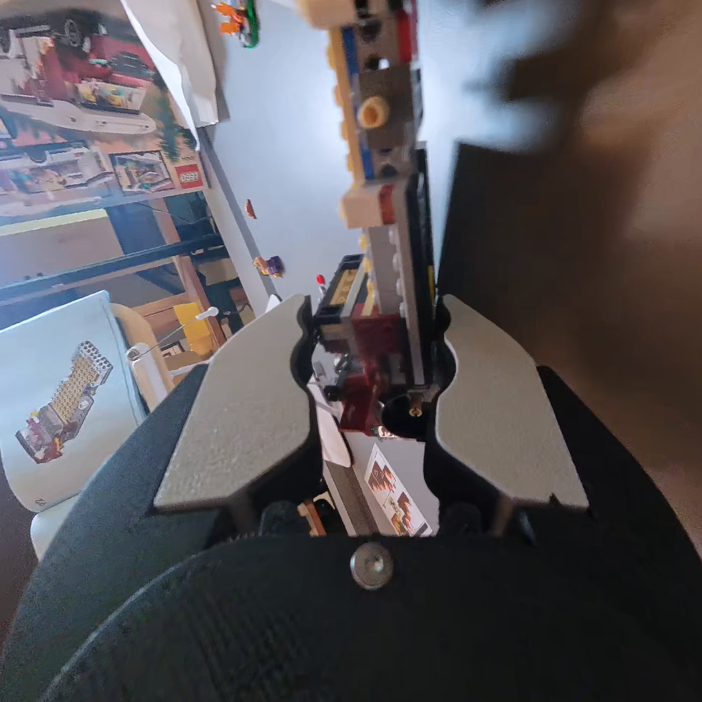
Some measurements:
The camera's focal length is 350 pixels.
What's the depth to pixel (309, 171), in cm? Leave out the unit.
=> 23.5
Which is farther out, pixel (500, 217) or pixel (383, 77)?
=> pixel (500, 217)
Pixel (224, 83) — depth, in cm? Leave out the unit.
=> 30.8
